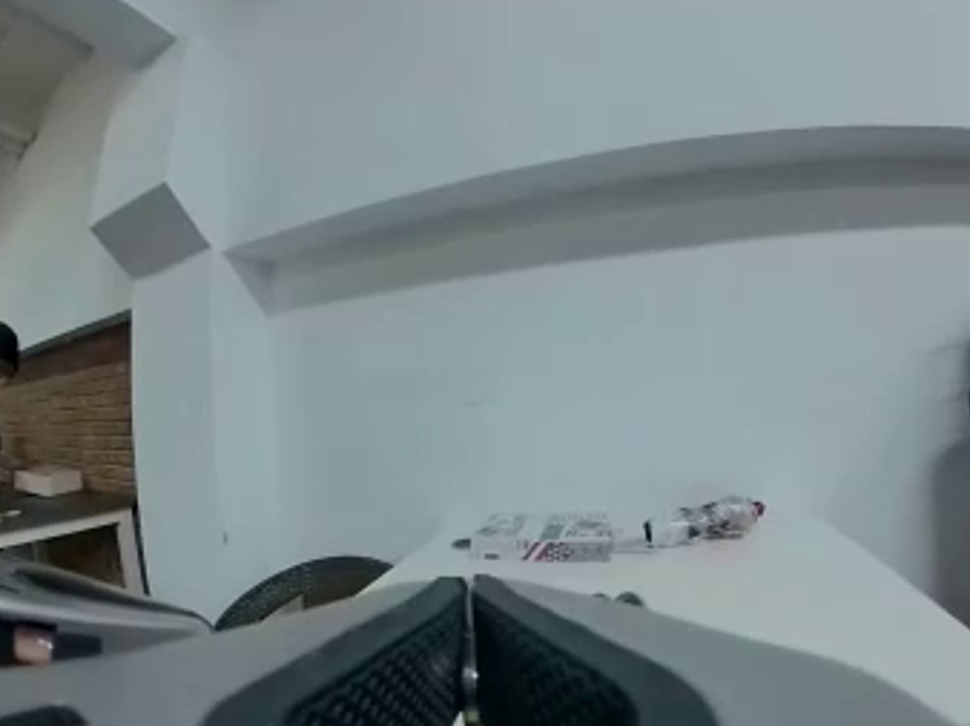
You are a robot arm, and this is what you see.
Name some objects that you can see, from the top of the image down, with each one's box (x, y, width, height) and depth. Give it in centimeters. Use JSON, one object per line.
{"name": "clear plastic bottle", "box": [617, 496, 149, 55], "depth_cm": 69.8}
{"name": "white cardboard box", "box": [471, 514, 143, 48], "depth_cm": 75.5}
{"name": "black office chair", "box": [212, 557, 178, 74], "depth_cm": 98.3}

